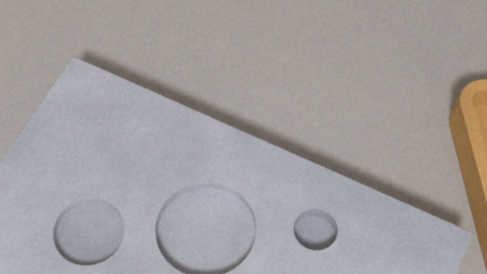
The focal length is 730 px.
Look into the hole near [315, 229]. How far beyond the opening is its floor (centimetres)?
1

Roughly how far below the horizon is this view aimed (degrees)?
63

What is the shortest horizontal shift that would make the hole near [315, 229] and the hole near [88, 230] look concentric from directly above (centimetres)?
9

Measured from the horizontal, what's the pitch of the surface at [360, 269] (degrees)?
0

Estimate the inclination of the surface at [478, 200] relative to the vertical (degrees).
0

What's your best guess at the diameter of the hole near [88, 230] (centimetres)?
3

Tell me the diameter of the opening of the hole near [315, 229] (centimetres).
2

